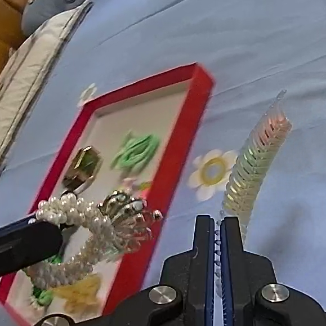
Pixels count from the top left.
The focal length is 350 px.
Q1. What is the Euclidean distance between point 111,295 and point 181,152?
a) 5.2 inches
b) 3.2 inches
c) 8.4 inches
d) 2.0 inches
A1. a

Q2. What is the distance between the comb located at 256,164 and point 165,152, measured point to point?
a) 8.1 inches
b) 5.3 inches
A2. b

Q3. Please report the distance between the lens and point 181,152.
a) 19.5 inches
b) 11.6 inches
A3. b

Q4. Camera distance of point 185,52?
a) 15.7 inches
b) 10.8 inches
A4. a

